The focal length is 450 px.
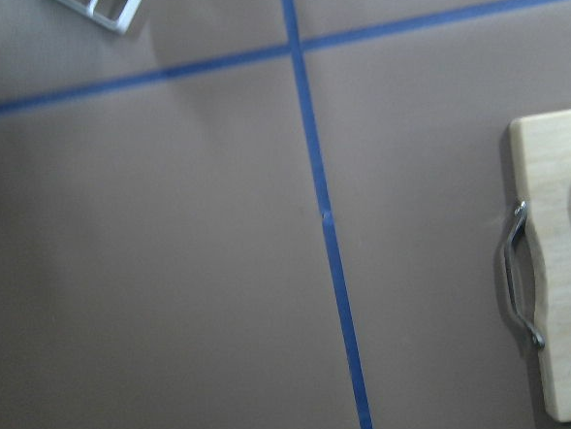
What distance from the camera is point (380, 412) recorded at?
0.368 m

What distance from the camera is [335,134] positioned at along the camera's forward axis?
0.358m

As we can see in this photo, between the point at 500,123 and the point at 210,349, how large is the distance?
0.294m

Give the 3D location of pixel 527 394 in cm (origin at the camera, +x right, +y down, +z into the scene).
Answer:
(19.6, 14.6, 36.2)

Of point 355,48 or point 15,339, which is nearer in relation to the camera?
point 355,48

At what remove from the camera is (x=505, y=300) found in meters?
0.359

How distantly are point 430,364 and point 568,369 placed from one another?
0.338 ft

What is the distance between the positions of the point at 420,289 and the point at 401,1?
0.745ft

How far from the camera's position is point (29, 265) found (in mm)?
375

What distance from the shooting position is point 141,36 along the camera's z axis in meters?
0.360

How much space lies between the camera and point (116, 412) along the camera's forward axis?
378 mm

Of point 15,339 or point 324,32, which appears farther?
point 15,339

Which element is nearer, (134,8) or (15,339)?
(134,8)

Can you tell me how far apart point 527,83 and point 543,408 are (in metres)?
0.259

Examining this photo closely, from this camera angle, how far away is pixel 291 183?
0.361m

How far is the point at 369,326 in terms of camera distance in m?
0.365

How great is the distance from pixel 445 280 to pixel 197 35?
0.277m

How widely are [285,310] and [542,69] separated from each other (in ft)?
0.909

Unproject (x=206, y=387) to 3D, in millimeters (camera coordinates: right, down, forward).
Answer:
(-66, 143, 374)

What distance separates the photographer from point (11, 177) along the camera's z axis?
0.371m

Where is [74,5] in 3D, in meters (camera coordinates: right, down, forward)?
(-0.167, -0.165, 0.357)
